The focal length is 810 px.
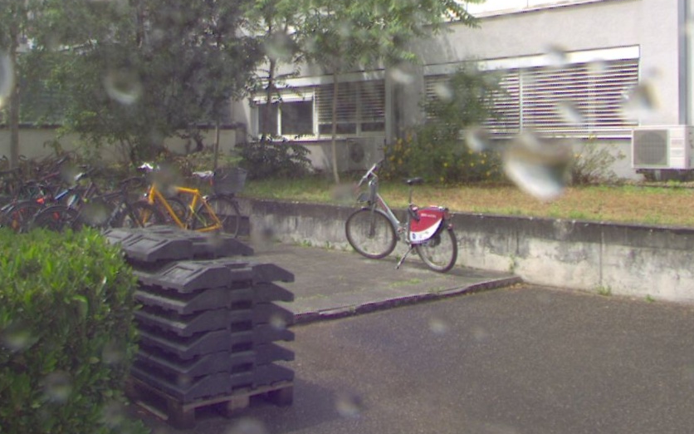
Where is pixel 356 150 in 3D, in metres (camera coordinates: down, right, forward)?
(-1.36, 0.18, 17.26)

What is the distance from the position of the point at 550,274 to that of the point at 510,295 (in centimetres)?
63

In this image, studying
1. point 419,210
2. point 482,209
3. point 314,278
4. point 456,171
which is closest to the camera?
point 314,278

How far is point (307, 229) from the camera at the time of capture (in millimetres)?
11137

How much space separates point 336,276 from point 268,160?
261 inches

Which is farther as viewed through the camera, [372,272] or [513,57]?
[513,57]

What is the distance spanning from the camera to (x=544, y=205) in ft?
34.4

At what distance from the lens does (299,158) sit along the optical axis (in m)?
15.7

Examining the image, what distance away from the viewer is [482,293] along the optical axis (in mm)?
8482

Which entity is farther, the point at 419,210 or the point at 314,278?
the point at 419,210

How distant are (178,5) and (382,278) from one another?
796cm

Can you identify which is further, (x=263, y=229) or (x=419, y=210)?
(x=263, y=229)

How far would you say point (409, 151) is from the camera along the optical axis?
14032mm

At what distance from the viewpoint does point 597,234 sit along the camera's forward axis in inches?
331

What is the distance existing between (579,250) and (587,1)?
7.10m

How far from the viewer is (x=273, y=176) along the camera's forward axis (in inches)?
605

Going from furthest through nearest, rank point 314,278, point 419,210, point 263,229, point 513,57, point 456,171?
point 513,57
point 456,171
point 263,229
point 419,210
point 314,278

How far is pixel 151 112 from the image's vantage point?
13.8 m

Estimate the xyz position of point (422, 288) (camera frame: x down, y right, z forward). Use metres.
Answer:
(0.66, 0.73, 8.35)

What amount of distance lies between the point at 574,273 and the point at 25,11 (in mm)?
8165

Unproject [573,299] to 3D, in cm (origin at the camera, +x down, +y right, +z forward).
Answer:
(75, 215, 826)

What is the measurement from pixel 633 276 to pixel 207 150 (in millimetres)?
11957

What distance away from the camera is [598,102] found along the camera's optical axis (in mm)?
14327
